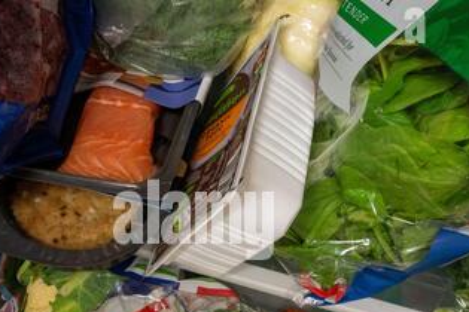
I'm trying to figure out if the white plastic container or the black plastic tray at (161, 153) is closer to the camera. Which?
white plastic container
